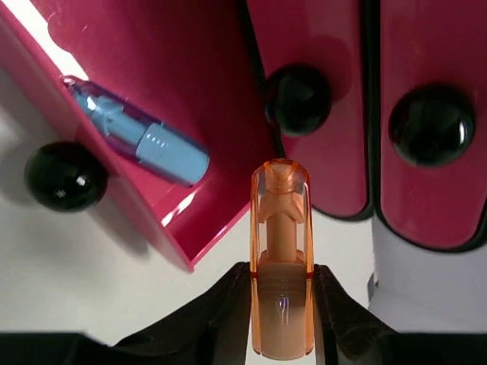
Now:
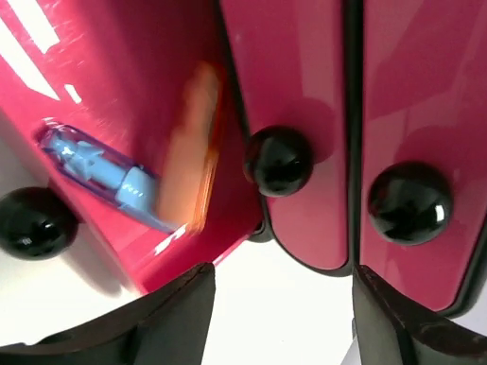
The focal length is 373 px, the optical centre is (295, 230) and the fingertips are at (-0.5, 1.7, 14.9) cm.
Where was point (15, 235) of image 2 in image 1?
[50, 188]
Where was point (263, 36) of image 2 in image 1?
out of view
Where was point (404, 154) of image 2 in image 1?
[423, 77]
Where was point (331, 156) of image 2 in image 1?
[349, 92]
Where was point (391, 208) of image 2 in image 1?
[414, 131]
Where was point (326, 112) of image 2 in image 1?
[342, 47]
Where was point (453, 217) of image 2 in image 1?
[474, 138]
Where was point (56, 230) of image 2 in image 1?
[87, 183]
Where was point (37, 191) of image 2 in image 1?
[65, 145]
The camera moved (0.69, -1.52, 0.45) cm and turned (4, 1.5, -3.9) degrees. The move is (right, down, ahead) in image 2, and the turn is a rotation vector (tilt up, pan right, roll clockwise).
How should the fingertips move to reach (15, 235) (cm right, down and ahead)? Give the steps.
Match in image 1: (50, 188)
Lens distortion: small
Without the rotation = (50, 188) rotated by (-4, -1.5, 3.9) degrees = (40, 197)
Shift in y = 197 - 235 = -38 px
Pixels from centre = 197 - 230 = -33 px
Depth = (focal length * move down - pixels from centre * move ahead) / shift = (373 * (-1.52) - (-33) * 0.45) / (-38) = (-566.96 - (-14.85)) / (-38) = -552.11 / (-38) = 14.5 cm
Right of the camera ~ -11.1 cm
Down from the camera ~ 0.2 cm
Offset = (right, down, depth) - fingertips = (-11.1, 0.2, 14.5) - (-0.5, 1.7, 14.9) = (-10.6, -1.5, -0.4) cm
Between the fingers? no
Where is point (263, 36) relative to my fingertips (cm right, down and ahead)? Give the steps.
Match in image 1: out of view, so can't triangulate
Depth by eye ~ 13.5 cm
Right of the camera = (x - centre x) * depth / focal length = (263 - 295) * 13.5 / 373 = -1.2 cm
Down from the camera = (y - centre y) * depth / focal length = (36 - 230) * 13.5 / 373 = -7.0 cm
Offset = (right, down, depth) - fingertips = (-1.2, -7.0, 13.5) - (-0.5, 1.7, 14.9) = (-0.7, -8.7, -1.4) cm
Between the fingers? no
